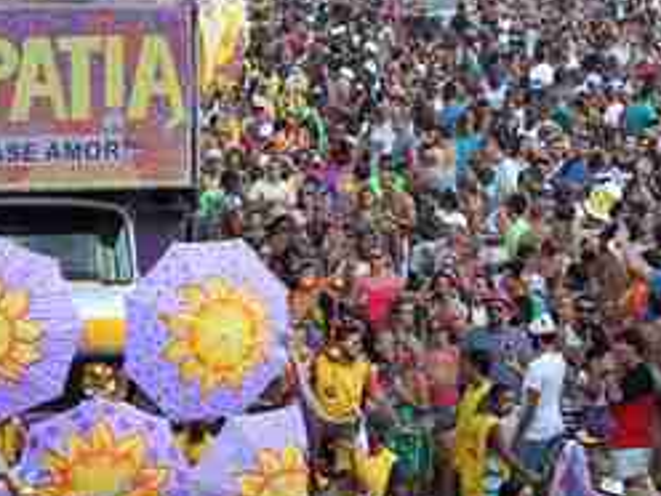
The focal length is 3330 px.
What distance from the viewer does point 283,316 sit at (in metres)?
14.7

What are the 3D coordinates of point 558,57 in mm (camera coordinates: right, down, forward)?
(2678, -2243, 39432)

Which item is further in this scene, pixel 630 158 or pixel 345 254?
pixel 630 158

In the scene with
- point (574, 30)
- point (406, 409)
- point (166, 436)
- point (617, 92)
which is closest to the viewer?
point (166, 436)

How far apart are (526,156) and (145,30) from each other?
954 centimetres

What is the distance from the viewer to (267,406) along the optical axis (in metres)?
16.1

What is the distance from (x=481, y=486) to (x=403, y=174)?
38.1ft

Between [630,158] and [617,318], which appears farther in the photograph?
[630,158]

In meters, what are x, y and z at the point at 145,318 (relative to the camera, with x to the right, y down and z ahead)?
(-0.81, 0.31, 14.53)

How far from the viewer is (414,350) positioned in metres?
17.6

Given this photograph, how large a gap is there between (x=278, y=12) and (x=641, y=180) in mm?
24661

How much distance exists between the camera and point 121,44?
18.1 metres

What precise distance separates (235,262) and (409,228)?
940 cm

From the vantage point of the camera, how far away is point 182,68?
59.7 feet

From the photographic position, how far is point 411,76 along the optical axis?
122 ft

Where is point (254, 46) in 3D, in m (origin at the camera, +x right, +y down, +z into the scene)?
(-0.97, -2.57, 42.55)

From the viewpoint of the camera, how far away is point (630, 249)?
20.1m

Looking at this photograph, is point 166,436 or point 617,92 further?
point 617,92

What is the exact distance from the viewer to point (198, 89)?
60.3ft

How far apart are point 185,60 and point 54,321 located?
3848mm

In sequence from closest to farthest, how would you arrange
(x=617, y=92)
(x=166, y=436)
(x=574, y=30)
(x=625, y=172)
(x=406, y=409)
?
(x=166, y=436) < (x=406, y=409) < (x=625, y=172) < (x=617, y=92) < (x=574, y=30)

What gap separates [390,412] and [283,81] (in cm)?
1937

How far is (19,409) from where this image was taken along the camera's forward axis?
579 inches
